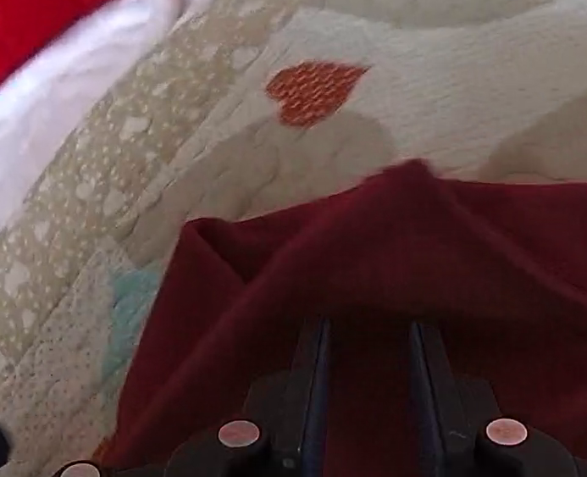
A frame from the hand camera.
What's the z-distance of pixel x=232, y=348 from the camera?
approximately 143 mm
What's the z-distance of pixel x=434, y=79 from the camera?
approximately 198 mm
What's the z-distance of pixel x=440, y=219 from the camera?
approximately 135 mm
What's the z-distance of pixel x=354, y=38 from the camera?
approximately 231 mm
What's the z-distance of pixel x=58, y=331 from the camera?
approximately 210 mm
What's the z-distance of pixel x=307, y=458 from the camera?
approximately 79 mm
